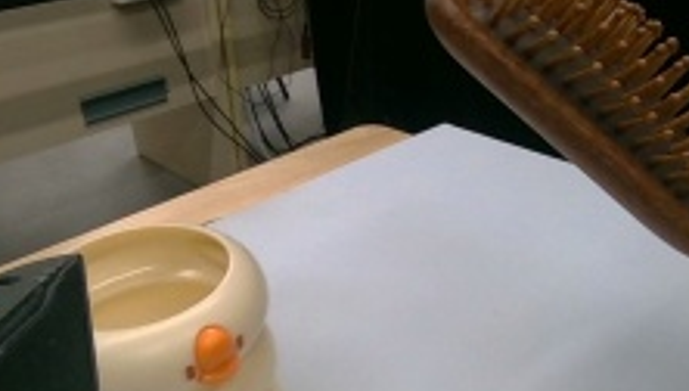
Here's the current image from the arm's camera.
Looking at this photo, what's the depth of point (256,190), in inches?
around 23.3 inches
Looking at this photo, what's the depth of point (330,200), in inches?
around 21.2 inches
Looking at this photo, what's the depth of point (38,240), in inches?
around 67.8 inches
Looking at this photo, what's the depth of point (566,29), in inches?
around 7.8 inches
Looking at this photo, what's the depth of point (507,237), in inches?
around 18.6 inches
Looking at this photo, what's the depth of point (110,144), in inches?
around 89.4 inches
